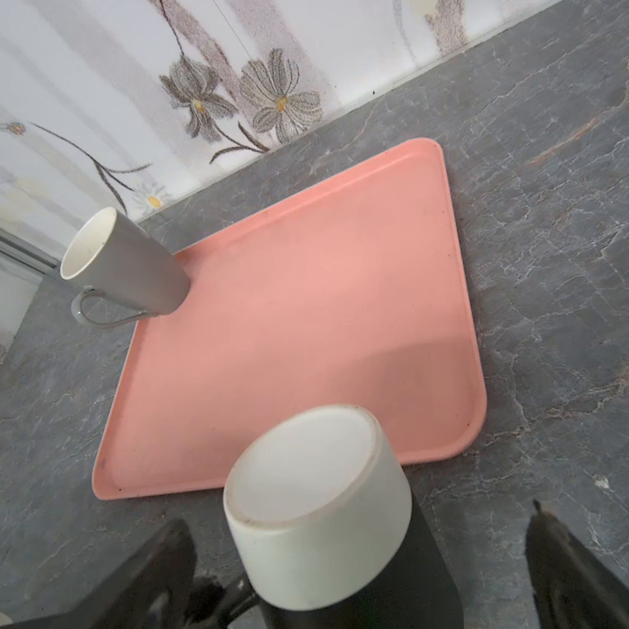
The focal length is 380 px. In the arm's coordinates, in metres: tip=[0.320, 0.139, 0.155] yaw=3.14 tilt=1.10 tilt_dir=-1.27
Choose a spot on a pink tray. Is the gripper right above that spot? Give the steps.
Pink tray: at (300, 325)
Spot straight below the gripper: (490, 557)
Error right in the picture ≈ -0.129 m
Error up in the picture ≈ 0.168 m
Picture right, in the arm's axes = (cos(yaw), sin(yaw)) = (cos(3.14), sin(3.14)) = (-1.000, 0.002)
Picture up, in the arm's axes = (-sin(yaw), cos(yaw)) = (-0.002, -1.000)
Move = error right × picture right + error up × picture up = -0.129 × (-1.000, 0.002) + 0.168 × (-0.002, -1.000) = (0.129, -0.168) m
New position = tip + move = (0.320, 0.139) + (0.129, -0.168) = (0.449, -0.029) m
Length of the move = √(0.129² + (-0.168)²) = 0.212 m
Lined up (within 0.02 m)? 0.212 ≥ 0.02, so no
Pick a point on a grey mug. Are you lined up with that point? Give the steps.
Grey mug: at (124, 271)
Spot straight below the gripper: (490, 557)
Error right in the picture ≈ -0.290 m
Error up in the picture ≈ 0.235 m
Picture right, in the arm's axes = (cos(yaw), sin(yaw)) = (cos(3.14), sin(3.14)) = (-1.000, 0.002)
Picture up, in the arm's axes = (-sin(yaw), cos(yaw)) = (-0.002, -1.000)
Move = error right × picture right + error up × picture up = -0.290 × (-1.000, 0.002) + 0.235 × (-0.002, -1.000) = (0.290, -0.236) m
New position = tip + move = (0.320, 0.139) + (0.290, -0.236) = (0.610, -0.097) m
Length of the move = √(0.290² + (-0.236)²) = 0.374 m
Lined up (within 0.02 m)? 0.374 ≥ 0.02, so no
